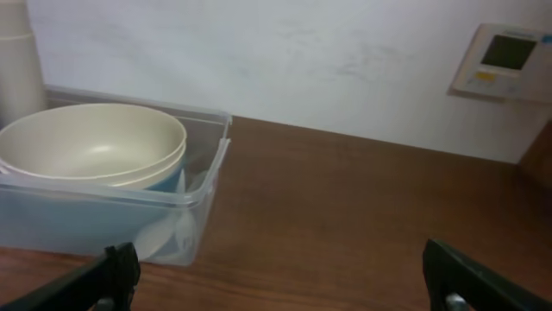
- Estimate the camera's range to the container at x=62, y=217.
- 233 millimeters.
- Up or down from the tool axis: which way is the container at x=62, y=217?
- Down.
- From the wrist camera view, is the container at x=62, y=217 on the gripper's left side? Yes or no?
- yes
